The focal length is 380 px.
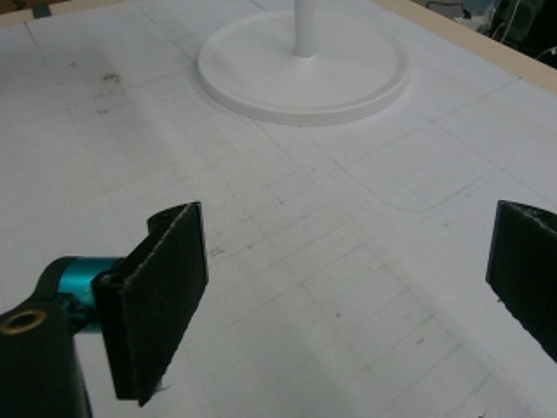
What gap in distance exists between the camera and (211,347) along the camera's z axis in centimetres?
19.4

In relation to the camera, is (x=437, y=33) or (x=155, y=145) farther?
(x=437, y=33)

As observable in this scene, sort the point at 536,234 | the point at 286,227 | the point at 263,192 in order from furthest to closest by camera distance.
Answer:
the point at 263,192 > the point at 286,227 > the point at 536,234

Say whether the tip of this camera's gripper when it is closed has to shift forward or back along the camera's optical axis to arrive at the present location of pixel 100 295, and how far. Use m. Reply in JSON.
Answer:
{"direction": "back", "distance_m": 0.044}

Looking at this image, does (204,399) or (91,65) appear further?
(91,65)

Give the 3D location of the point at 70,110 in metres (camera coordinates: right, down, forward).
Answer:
(-0.178, -0.085, 0.339)

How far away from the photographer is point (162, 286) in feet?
0.26

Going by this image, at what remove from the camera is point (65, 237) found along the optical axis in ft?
0.81

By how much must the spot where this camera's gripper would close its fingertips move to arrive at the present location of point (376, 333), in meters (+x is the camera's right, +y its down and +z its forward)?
(0.034, 0.058, 0.082)

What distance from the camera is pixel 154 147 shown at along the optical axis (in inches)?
11.90

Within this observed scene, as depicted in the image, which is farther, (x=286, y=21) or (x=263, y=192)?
(x=286, y=21)

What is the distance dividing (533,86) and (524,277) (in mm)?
346

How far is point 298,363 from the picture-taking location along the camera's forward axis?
0.610 feet

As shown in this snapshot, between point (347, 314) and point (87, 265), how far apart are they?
0.15 metres

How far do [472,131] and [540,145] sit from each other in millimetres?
53

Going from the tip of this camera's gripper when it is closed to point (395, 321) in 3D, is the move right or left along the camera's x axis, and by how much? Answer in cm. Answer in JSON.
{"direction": "right", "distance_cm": 4.5}

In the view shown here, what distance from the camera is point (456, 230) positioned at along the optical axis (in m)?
0.23

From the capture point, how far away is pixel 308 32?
1.157 feet

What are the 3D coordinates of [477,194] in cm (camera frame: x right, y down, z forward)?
(14.0, -1.0, 25.4)

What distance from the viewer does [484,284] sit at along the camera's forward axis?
0.21 metres

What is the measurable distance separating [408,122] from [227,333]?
0.22m

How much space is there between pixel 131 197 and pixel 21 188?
0.08 meters

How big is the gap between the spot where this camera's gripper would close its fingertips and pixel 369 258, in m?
0.12

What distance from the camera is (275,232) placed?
0.24m

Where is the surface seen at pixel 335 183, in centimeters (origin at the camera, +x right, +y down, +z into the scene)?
(4.1, -1.8, 26.7)

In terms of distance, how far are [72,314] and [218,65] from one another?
0.33 m

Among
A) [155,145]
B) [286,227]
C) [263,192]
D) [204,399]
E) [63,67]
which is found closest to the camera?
[204,399]
